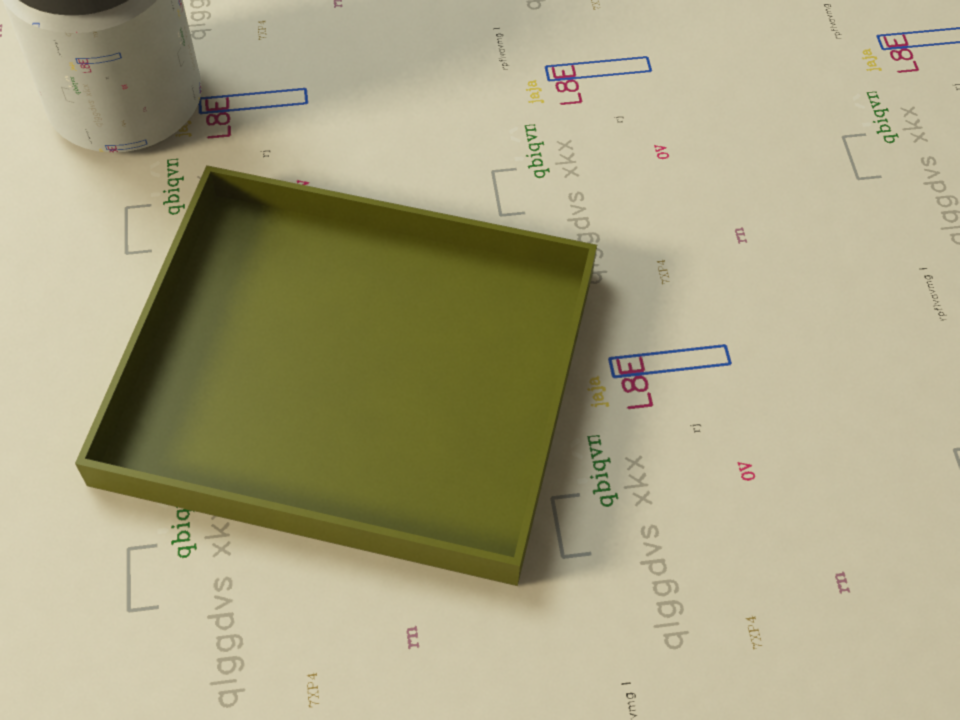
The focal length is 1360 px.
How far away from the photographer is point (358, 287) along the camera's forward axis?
59.6cm

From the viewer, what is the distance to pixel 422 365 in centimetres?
57.6

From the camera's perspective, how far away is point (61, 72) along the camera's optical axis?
585 mm

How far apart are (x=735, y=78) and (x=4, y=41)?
1.183 ft

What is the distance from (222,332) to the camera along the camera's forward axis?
0.583 m

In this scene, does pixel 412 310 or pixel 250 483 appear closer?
pixel 250 483

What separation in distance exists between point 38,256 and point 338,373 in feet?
0.492

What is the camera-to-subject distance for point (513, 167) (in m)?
0.635

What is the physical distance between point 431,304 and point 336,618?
14.6 cm

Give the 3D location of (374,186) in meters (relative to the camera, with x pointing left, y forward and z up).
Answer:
(0.049, 0.628, 0.080)

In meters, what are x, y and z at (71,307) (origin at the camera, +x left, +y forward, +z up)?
(0.178, 0.591, 0.023)

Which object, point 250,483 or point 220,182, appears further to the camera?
point 220,182

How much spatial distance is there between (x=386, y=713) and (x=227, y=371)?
0.529 ft

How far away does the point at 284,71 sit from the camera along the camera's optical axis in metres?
0.664

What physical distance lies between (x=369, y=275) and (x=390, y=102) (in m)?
0.103

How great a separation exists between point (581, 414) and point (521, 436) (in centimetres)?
2.8

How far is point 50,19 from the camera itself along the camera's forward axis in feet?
1.844

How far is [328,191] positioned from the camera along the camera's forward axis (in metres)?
0.601

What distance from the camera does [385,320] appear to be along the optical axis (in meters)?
0.587

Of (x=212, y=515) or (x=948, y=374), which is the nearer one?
(x=212, y=515)

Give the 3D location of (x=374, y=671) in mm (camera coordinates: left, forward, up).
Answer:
(40, 510, -117)
